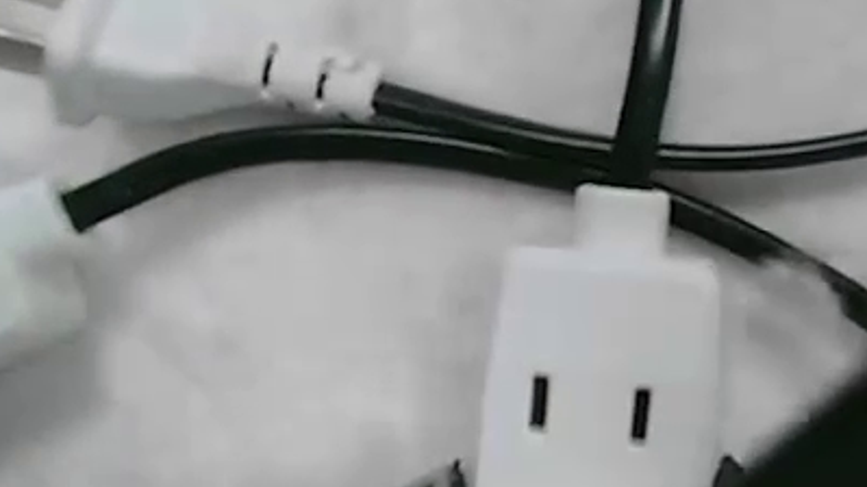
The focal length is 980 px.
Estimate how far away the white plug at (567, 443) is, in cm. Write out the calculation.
True size ≈ 2.6 cm
Endpoints: (481, 438), (719, 453)
Size in the image = sqrt((719 - 481)^2 + (453 - 438)^2) = 238 px
Depth = focal length * true size / size in the image = 980 * 2.6 / 238 = 10.7 cm
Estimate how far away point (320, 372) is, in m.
0.138
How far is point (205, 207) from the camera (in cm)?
13.7
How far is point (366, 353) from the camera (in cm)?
13.7
